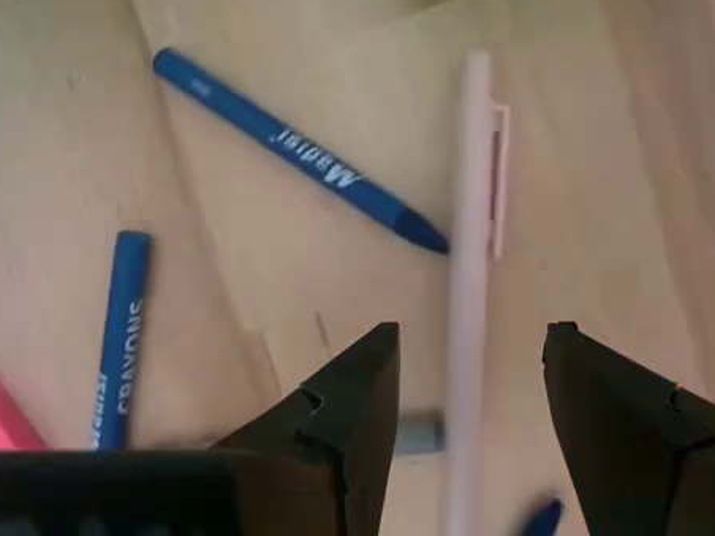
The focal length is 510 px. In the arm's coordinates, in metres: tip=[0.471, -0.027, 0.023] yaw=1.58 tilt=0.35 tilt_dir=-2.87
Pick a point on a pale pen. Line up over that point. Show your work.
Pale pen: pixel (473, 268)
Where the gripper would land: (479, 324)
Gap right in the image ≈ -0.002 m
Gap up in the image ≈ 0.015 m
Image right, in the arm's axes = (cos(yaw), sin(yaw)) = (cos(1.58), sin(1.58)) = (-0.009, 1.000)
Image up, in the arm's axes = (-sin(yaw), cos(yaw)) = (-1.000, -0.009)
Move = gap right × image right + gap up × image up = -0.002 × (-0.009, 1.000) + 0.015 × (-1.000, -0.009) = (-0.015, -0.002) m
Goal = tip + move = (0.471, -0.027) + (-0.015, -0.002) = (0.456, -0.029) m
Length of the move = √((-0.015)² + (-0.002)²) = 0.015 m
Already lined up (within 0.02 m)? 0.015 < 0.02, so yes
